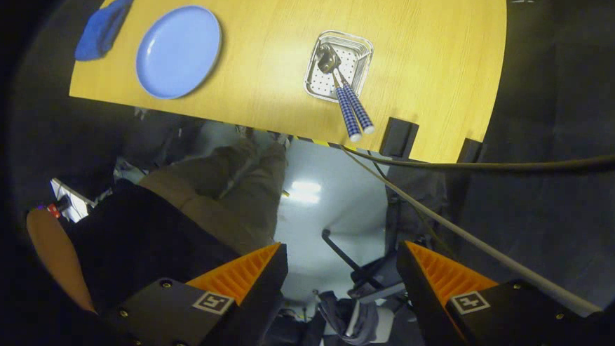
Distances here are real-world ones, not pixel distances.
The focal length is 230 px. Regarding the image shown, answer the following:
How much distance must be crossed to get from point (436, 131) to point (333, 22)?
301 millimetres

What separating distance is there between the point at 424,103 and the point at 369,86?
0.109 meters

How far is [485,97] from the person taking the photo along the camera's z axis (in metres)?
0.337

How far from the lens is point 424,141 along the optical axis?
1.282 ft

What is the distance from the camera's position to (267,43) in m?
0.329

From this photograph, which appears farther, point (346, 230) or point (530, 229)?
point (346, 230)

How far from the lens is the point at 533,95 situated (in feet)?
1.214

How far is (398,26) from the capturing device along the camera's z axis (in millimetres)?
299

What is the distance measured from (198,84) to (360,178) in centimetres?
100.3

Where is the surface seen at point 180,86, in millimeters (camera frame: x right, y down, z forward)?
(-248, -176, 358)

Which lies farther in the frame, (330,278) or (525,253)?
(330,278)

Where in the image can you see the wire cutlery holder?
(360, 48)

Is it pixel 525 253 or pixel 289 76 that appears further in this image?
pixel 525 253

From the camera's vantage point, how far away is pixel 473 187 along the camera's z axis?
0.841 metres

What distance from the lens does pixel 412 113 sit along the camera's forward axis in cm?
36.9

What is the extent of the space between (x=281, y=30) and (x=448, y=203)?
1139 millimetres

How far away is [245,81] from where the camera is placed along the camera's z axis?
360 millimetres

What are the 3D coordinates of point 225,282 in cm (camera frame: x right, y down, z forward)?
(-4.3, 6.2, 9.8)

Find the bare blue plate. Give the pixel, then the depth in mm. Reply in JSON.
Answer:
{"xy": [178, 51], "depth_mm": 327}
